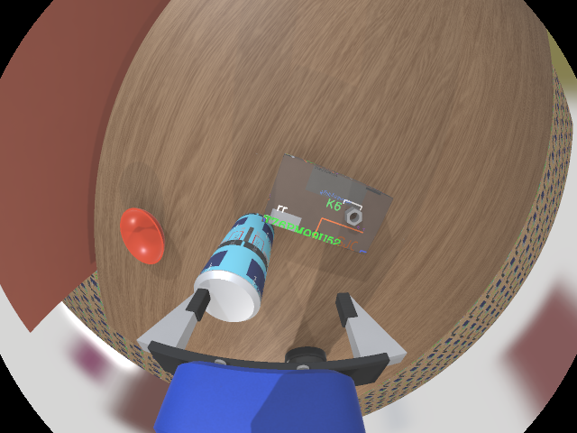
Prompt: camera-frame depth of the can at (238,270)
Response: 13 cm, roughly.

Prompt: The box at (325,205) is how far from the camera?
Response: The depth is 20 cm.

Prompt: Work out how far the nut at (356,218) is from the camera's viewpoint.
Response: 20 cm, roughly.

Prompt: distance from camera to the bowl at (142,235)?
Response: Estimated at 26 cm.

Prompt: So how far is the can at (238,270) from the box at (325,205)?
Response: Somewhere around 11 cm.

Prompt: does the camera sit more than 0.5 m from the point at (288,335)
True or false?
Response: false

